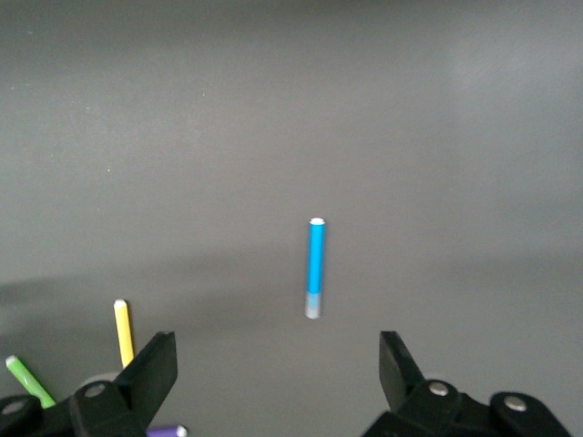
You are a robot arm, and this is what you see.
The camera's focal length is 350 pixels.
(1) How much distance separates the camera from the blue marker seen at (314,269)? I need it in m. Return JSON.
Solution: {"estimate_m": 0.455}
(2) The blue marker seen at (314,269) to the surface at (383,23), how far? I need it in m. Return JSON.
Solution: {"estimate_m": 0.301}
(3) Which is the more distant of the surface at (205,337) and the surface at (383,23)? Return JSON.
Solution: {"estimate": "surface at (205,337)"}
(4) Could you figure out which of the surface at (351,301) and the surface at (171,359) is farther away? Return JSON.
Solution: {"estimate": "surface at (351,301)"}
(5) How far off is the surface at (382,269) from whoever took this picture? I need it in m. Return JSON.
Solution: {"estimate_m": 0.450}
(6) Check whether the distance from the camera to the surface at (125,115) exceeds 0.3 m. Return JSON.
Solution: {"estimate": true}
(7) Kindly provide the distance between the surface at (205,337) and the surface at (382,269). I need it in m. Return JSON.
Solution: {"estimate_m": 0.266}
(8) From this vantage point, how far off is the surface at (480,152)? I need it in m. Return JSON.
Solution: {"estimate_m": 0.407}
